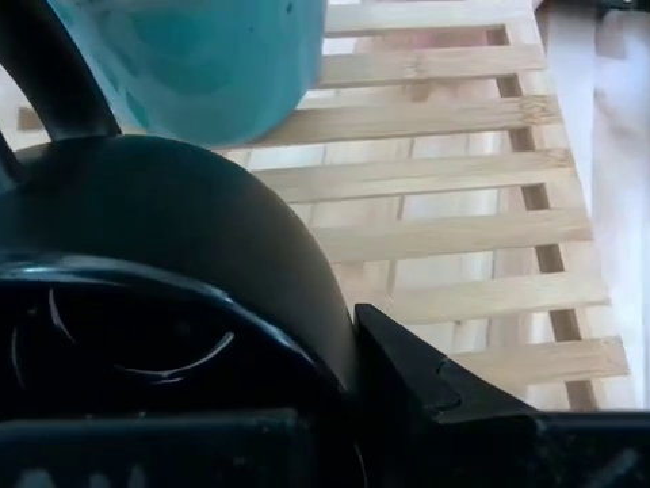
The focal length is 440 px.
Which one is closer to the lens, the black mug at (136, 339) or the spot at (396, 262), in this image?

the black mug at (136, 339)

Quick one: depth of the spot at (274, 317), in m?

0.062 meters

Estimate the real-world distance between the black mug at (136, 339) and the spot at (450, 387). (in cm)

7.4 centimeters

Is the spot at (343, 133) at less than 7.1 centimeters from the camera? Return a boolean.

false

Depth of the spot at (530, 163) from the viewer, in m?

0.172 meters

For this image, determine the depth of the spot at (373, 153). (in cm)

16.9 centimeters

